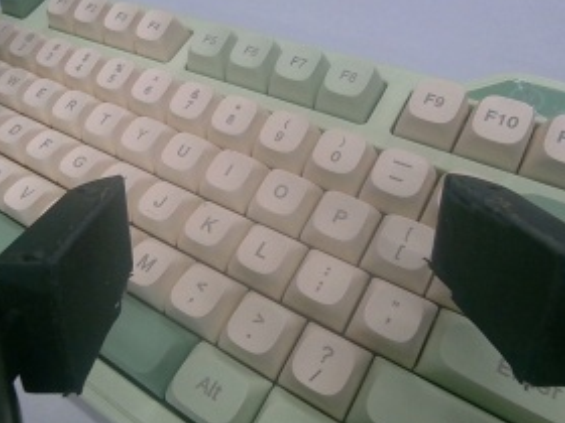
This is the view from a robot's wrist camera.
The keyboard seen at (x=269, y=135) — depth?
14.0 cm
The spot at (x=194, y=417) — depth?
10.6 cm
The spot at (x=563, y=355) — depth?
6.9 cm
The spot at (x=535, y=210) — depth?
7.8 cm
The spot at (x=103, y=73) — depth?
16.7 cm
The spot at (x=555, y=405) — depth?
9.7 cm
